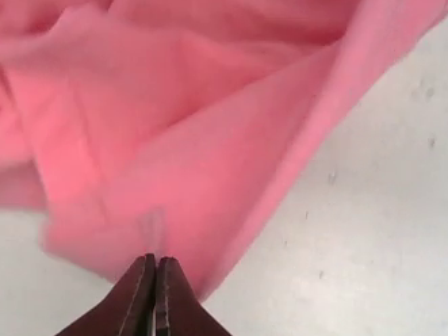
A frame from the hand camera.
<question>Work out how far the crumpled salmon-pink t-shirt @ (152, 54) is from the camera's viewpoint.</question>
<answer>22.5 cm</answer>
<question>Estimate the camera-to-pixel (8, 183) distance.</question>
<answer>24.8 cm</answer>
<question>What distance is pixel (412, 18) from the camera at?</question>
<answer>21.8 cm</answer>
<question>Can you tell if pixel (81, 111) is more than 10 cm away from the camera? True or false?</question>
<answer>true</answer>
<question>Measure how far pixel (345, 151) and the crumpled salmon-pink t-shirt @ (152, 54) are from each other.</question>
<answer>10.0 cm</answer>
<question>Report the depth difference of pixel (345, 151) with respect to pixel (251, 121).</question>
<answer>4.0 cm</answer>
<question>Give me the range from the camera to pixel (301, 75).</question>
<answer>21.6 cm</answer>
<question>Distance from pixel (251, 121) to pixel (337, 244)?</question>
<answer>8.5 cm</answer>
